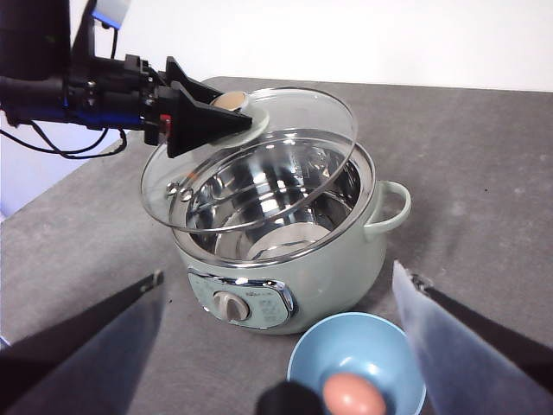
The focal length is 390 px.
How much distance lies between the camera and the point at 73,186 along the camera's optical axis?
81.5cm

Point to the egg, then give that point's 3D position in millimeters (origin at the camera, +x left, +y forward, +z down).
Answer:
[353, 397], at (-62, 345, 169)

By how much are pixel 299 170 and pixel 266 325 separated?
0.688ft

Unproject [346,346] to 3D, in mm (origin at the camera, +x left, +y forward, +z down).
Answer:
(-63, 395, 141)

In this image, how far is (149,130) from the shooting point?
362 millimetres

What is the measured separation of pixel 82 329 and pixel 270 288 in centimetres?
27.9

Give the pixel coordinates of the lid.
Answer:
[260,156]

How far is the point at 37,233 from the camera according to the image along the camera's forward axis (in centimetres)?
71.2

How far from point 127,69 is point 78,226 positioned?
0.46m

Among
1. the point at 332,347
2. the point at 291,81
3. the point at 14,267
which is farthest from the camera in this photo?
the point at 291,81

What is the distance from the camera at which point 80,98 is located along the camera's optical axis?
32.6 centimetres

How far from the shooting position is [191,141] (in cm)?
39.1

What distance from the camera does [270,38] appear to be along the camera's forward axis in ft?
3.07

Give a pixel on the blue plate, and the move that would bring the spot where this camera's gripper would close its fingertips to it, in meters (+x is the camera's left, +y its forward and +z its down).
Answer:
[389, 354], offset (-0.103, 0.245, 0.118)

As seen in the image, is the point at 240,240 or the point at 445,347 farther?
the point at 240,240

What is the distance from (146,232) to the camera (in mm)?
647

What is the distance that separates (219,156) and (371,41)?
0.48m

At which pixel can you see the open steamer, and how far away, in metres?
[337, 269], 0.377 metres

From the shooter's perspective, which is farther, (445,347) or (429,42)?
(429,42)

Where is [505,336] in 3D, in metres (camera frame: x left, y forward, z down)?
(-0.051, 0.090, 0.030)

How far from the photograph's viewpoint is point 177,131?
373mm
